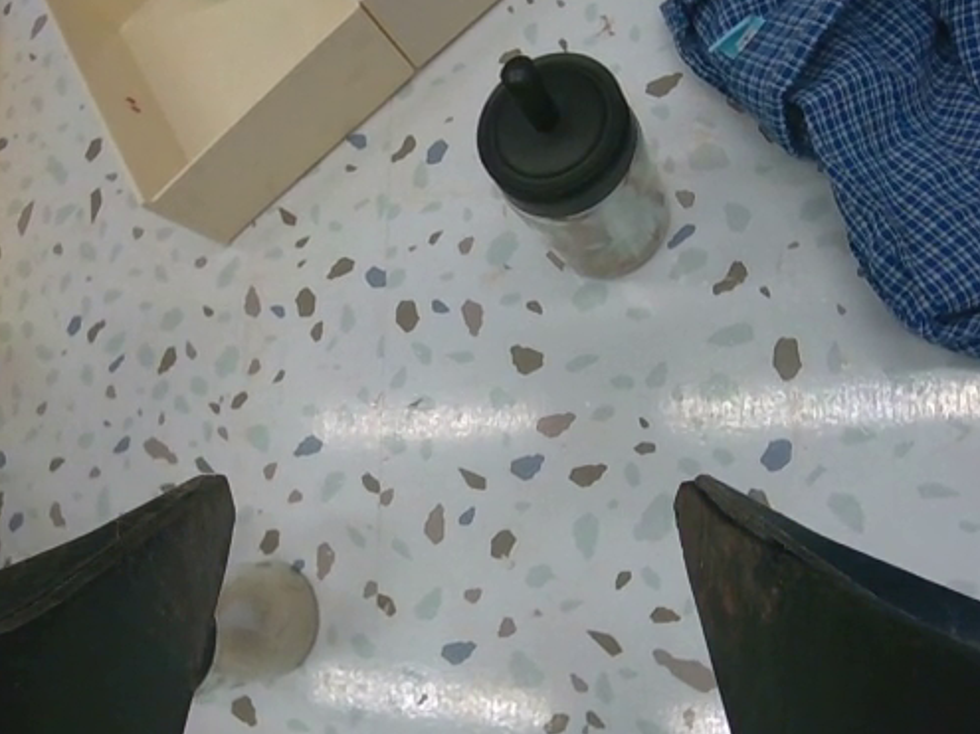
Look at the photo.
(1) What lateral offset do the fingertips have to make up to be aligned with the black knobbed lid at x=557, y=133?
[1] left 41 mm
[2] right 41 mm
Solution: 2
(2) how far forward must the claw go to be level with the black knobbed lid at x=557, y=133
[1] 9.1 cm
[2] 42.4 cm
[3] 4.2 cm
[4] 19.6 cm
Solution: 4
